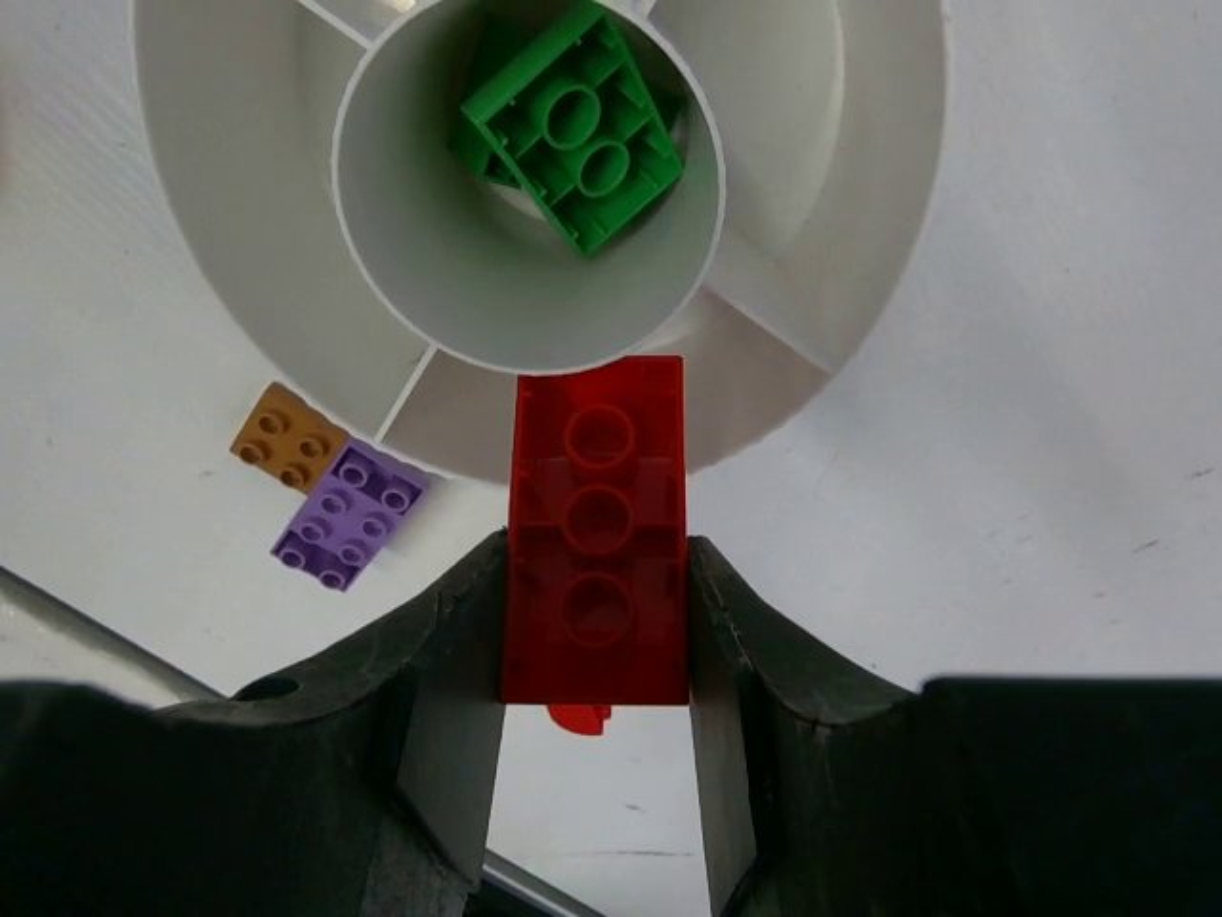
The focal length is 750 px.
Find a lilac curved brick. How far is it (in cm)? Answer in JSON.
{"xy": [367, 491], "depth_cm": 26.0}
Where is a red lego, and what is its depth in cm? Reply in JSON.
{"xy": [596, 621], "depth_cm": 12.9}
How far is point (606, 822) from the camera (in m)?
0.413
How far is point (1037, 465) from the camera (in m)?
0.284
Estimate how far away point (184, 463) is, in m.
0.287
